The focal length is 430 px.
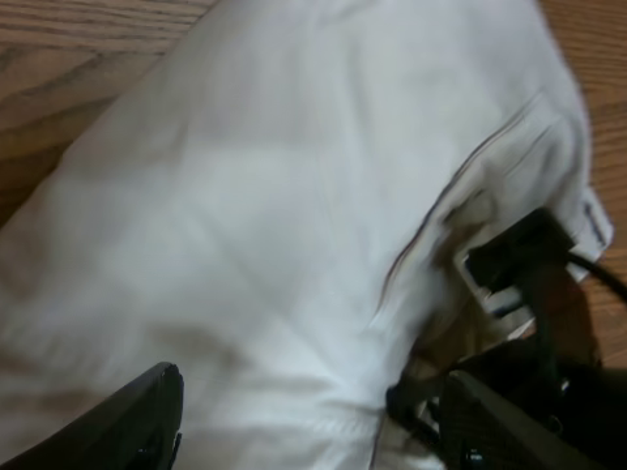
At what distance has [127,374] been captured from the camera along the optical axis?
0.193 metres

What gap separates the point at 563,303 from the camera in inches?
7.26

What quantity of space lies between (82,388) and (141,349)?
28 mm

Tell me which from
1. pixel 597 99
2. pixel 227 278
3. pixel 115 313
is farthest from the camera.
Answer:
pixel 597 99

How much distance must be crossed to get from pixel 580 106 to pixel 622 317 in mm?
182

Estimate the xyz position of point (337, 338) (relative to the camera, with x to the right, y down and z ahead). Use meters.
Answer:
(0.014, 0.058, 0.238)

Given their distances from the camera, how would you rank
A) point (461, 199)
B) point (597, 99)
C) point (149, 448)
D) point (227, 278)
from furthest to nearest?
point (597, 99) > point (461, 199) > point (227, 278) > point (149, 448)

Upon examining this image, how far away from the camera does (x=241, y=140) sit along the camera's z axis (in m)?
0.202

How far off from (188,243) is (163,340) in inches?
1.87

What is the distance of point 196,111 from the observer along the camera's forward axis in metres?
0.194

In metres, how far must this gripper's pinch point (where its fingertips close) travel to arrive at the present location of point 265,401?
0.143

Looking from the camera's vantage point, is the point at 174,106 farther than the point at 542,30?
No

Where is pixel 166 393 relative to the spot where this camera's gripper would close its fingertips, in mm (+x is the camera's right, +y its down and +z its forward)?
(-30, -1, -8)

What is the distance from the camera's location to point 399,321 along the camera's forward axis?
0.825ft

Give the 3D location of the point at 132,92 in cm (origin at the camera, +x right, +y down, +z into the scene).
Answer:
(-8.3, -6.6, 19.4)

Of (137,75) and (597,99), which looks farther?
(597,99)

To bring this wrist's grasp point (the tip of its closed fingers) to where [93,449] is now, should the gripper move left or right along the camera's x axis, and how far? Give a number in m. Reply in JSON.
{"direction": "left", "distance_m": 0.031}

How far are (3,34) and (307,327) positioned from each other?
19.1cm

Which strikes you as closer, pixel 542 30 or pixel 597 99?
pixel 542 30

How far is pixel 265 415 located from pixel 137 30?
0.200 meters

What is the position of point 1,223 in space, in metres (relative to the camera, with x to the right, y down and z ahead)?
(-0.136, -0.005, 0.184)

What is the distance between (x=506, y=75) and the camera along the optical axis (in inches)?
10.17

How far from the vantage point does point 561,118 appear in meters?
0.282

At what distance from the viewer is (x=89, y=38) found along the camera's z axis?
185 millimetres

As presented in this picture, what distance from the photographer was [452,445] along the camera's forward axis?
0.295 ft

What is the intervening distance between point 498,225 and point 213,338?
0.604ft

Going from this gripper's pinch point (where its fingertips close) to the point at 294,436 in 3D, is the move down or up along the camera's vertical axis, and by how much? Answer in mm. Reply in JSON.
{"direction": "down", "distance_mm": 76}
